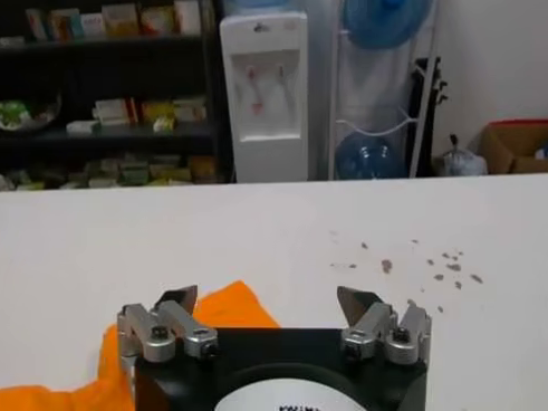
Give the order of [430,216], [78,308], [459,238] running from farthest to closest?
[430,216] → [459,238] → [78,308]

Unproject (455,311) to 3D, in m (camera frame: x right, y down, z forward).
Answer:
(0.136, 0.079, 0.280)

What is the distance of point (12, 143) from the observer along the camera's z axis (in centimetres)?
158.5

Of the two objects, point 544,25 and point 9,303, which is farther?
point 544,25

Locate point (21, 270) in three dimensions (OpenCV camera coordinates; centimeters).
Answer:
(-24.6, 6.4, 33.8)

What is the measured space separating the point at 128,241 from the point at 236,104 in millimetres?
1101

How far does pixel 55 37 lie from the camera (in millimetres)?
1554

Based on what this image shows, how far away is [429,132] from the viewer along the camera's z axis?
1.653 metres

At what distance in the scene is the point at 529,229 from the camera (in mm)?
356

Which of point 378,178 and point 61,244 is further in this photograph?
point 378,178

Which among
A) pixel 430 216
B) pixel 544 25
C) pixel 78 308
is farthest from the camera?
pixel 544 25

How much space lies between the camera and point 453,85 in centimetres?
167.3

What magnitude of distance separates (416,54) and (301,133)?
621 mm

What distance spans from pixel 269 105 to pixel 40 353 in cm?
125.2

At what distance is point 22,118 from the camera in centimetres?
153.0

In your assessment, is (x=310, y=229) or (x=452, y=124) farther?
(x=452, y=124)

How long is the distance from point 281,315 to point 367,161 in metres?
1.363

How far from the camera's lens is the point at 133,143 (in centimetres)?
180.6

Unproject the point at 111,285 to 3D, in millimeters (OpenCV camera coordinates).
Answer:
(-146, 71, 317)

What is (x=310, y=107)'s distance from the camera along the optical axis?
1.739 m

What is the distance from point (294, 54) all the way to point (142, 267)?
44.49 inches

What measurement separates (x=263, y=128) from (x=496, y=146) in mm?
1024

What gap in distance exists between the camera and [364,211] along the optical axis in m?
0.395
